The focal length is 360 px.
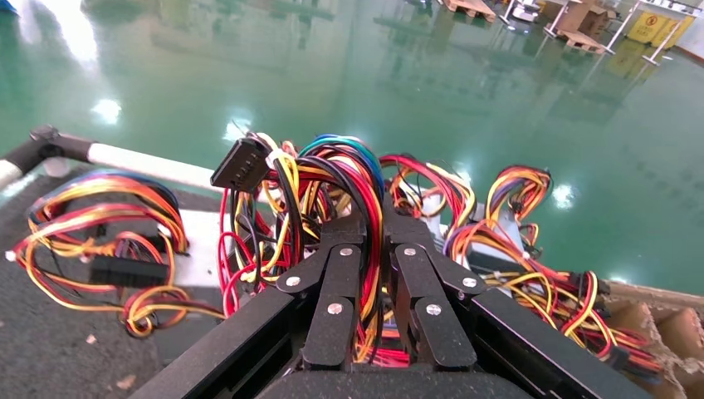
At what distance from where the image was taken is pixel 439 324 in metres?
0.09

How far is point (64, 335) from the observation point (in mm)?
388

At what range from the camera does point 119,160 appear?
491mm

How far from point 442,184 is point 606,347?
0.19m

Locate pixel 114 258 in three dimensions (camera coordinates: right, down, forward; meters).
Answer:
(-0.173, 0.039, 0.260)

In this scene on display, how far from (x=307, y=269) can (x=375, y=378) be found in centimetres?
5.3

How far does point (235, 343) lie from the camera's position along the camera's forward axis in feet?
0.28

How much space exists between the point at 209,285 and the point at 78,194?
0.442ft

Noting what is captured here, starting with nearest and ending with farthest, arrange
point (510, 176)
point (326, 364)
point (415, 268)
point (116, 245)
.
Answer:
point (326, 364), point (415, 268), point (116, 245), point (510, 176)

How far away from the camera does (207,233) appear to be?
13.35 inches

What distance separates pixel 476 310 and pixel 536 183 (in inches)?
16.45

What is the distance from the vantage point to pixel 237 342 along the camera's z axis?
0.09 metres

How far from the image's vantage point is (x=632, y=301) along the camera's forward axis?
0.48 metres

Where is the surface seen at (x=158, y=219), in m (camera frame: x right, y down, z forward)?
(-0.154, 0.012, 0.286)

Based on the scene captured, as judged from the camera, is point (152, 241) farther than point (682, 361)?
No

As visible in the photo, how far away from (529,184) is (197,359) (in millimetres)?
479

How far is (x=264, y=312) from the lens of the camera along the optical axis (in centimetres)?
9.5

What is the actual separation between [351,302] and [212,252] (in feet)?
0.86

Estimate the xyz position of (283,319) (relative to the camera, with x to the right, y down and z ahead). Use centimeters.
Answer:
(-1.9, 3.1, 9.8)

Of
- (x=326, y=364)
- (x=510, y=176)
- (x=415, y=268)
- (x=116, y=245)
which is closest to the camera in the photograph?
(x=326, y=364)

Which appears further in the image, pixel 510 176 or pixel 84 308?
pixel 510 176

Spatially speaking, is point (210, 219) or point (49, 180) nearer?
point (210, 219)

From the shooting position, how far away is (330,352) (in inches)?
3.18
